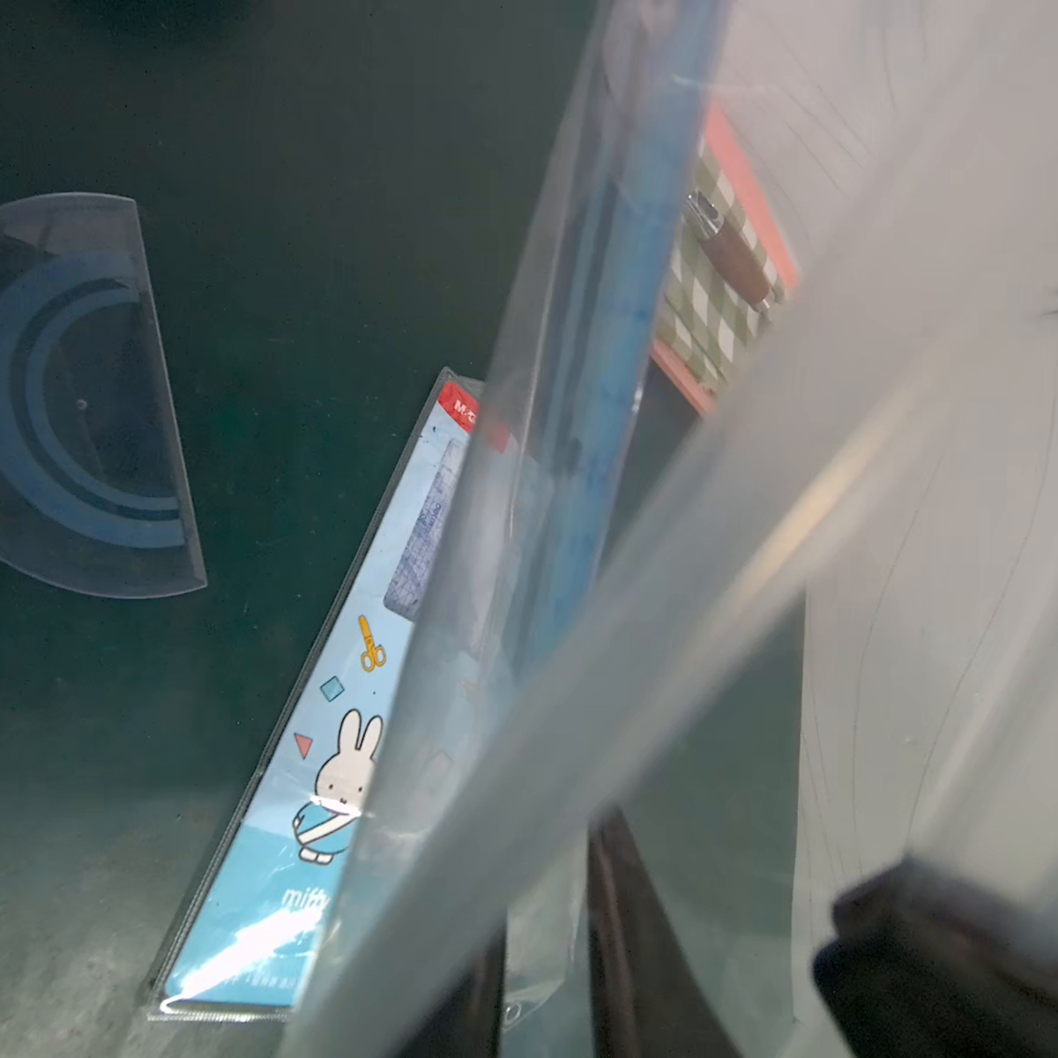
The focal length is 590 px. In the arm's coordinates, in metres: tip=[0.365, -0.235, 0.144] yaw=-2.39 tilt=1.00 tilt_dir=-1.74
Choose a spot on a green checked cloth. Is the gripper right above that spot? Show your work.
Green checked cloth: at (711, 328)
Where the gripper would land: (201, 710)
Offset right in the image ≈ 0.339 m
Offset up in the image ≈ 0.200 m
Image right, in the arm's axes = (cos(yaw), sin(yaw)) = (cos(-2.39), sin(-2.39)) = (-0.731, -0.683)
Image up, in the arm's axes = (-sin(yaw), cos(yaw)) = (0.683, -0.731)
Move = offset right × image right + offset up × image up = 0.339 × (-0.731, -0.683) + 0.200 × (0.683, -0.731) = (-0.111, -0.378) m
Target = tip + move = (0.365, -0.235) + (-0.111, -0.378) = (0.254, -0.613) m
Length of the move = √((-0.111)² + (-0.378)²) = 0.394 m
Lined up (within 0.02 m)? 0.394 ≥ 0.02, so no
